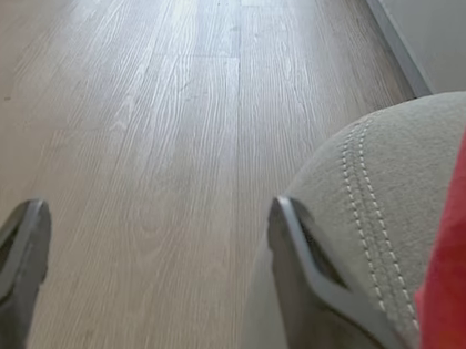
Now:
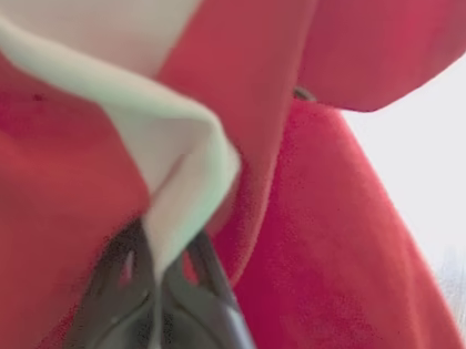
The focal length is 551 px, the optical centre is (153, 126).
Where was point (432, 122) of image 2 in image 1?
[173, 26]
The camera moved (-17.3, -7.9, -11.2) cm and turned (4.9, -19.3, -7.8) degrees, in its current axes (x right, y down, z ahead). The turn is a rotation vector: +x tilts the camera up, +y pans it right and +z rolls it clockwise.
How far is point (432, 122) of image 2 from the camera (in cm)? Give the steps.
Match in image 1: (173, 26)
Lens distortion: small
Without the rotation = (173, 26) rotated by (-4.9, 19.3, 7.8) degrees = (378, 86)
Parallax in x = 378 - 432 = -54 px
Pixels from centre = 378 - 153 = 225 px
Depth = (focal length × move right - pixels from centre × move ahead) / parallax = (551 × (-17.3) - 225 × (-11.2)) / (-54) = (-9532.3 - (-2520)) / (-54) = -7012.3 / (-54) = 129.9 cm
